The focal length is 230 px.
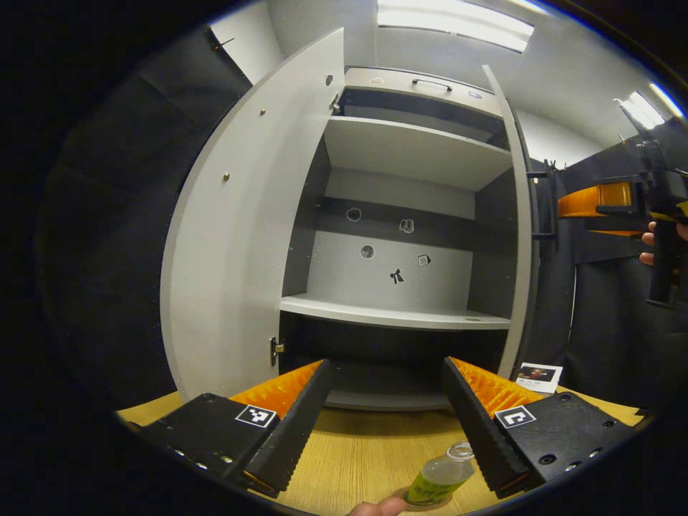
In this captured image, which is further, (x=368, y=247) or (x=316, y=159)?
(x=368, y=247)

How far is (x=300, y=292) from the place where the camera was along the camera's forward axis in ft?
1.910

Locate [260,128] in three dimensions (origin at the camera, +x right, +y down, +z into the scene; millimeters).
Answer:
(-93, -145, 189)

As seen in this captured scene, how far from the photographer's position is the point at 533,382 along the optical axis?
0.509 metres

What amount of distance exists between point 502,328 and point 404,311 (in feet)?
0.694

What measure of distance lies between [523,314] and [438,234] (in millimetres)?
372

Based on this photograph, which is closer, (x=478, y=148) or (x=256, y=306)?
(x=256, y=306)

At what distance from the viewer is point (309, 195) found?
0.507m

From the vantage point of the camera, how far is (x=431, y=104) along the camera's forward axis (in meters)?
0.464

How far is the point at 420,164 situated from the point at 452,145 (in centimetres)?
13.1

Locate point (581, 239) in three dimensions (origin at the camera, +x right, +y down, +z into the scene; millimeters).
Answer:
(1261, -129, 751)

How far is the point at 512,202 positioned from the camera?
1.368 ft

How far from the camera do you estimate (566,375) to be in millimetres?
692

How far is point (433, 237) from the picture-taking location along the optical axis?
634 millimetres

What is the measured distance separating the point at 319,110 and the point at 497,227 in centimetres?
51.2

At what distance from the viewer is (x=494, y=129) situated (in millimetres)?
465

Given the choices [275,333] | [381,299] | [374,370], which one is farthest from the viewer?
[381,299]

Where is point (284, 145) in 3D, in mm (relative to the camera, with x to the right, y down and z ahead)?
(-86, -162, 263)

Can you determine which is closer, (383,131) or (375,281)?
(383,131)

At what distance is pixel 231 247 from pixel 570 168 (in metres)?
1.646

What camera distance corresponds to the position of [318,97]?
1.029ft

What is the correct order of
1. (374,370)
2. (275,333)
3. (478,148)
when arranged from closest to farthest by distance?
(275,333) → (478,148) → (374,370)

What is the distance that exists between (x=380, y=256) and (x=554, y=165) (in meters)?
1.351
